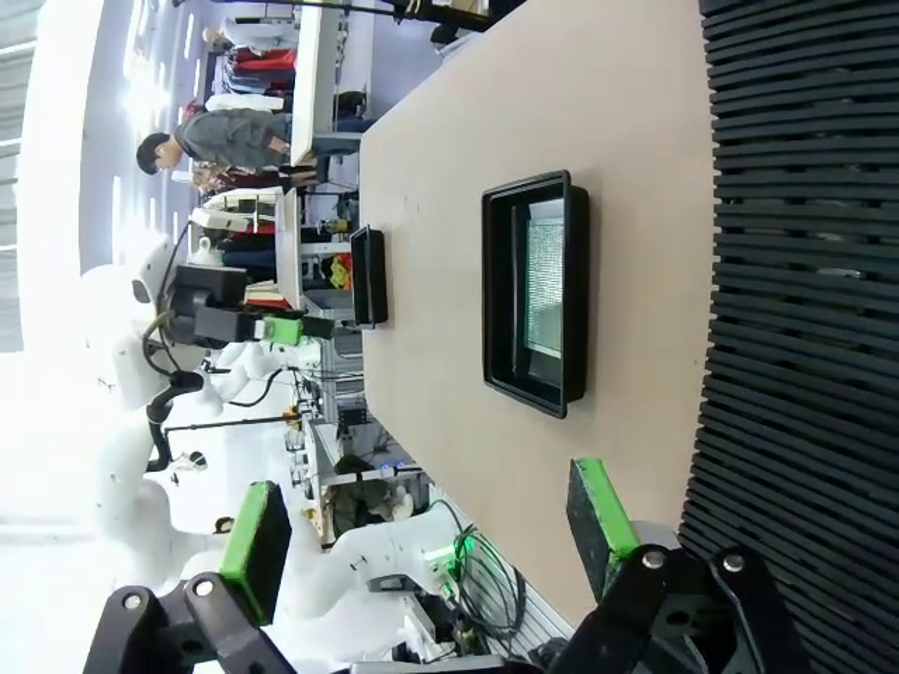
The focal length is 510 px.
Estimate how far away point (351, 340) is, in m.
2.898
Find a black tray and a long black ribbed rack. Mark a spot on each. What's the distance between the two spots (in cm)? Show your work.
Black tray: at (535, 218), depth ≈ 44.8 cm
Long black ribbed rack: at (794, 480), depth ≈ 20.8 cm
Offset across the image ≈ 20.8 cm
Depth offset = 44.8 - 20.8 = 24.0 cm
Distance = √(offset across the image² + depth offset²) = √(20.8² + 24.0²) = 31.8 cm
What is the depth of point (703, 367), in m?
0.289
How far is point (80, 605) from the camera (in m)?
2.838
